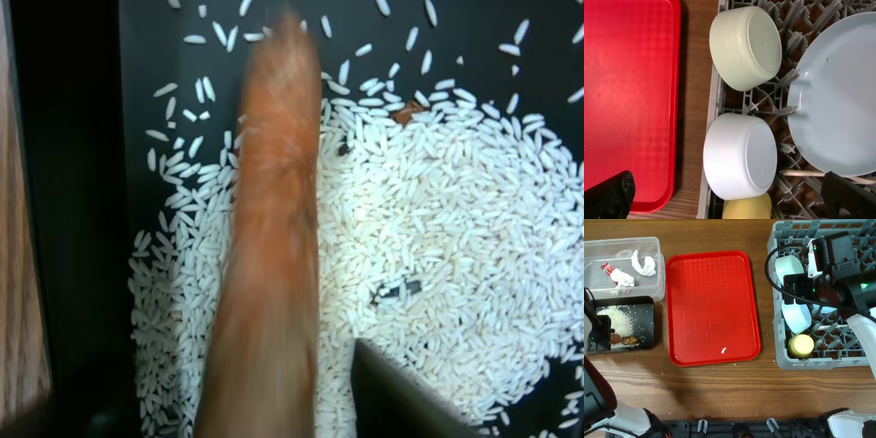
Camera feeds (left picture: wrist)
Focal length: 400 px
Question: Should the jaws be shifted right to match up with the loose rice @ <461, 243>?
Answer: Yep.

Question: The loose rice @ <461, 243>: still ahead of the fingertips after they advance 1 inch in the direction they face?
Answer: Yep.

